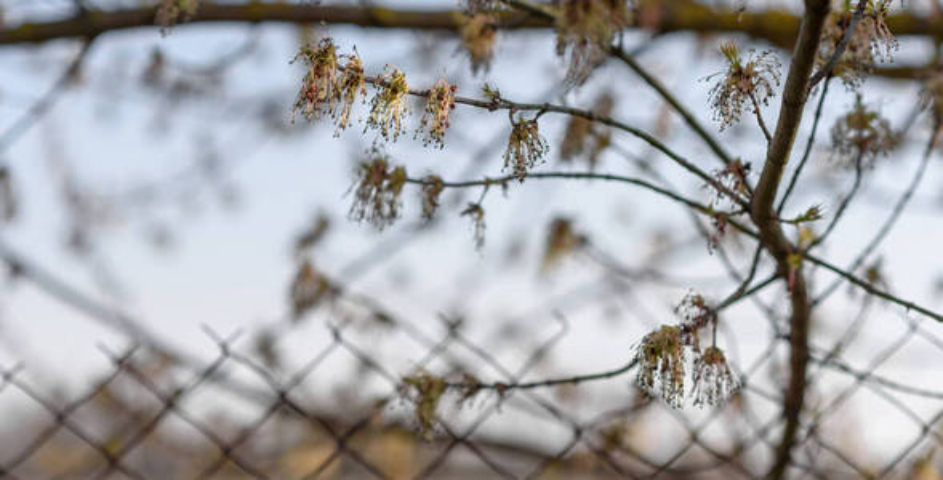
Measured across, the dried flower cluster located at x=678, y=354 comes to 2.0 inches.
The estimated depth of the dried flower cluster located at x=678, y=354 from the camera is 24.6 inches.
